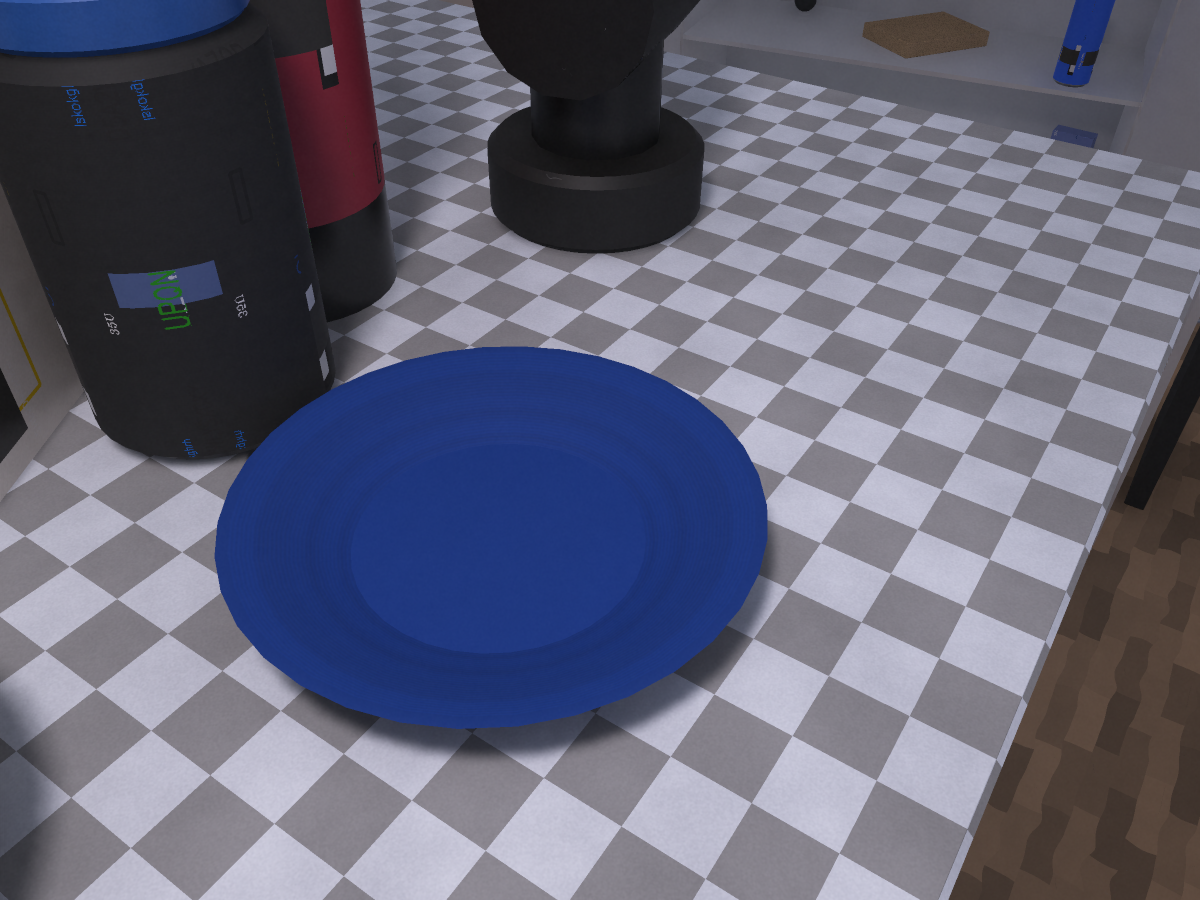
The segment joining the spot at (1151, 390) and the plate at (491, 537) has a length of 24.4 cm.
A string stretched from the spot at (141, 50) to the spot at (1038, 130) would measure 188.7 cm.
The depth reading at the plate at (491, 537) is 29.0 cm.
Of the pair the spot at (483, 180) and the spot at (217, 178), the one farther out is the spot at (483, 180).
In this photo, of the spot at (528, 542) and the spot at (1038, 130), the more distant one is the spot at (1038, 130).
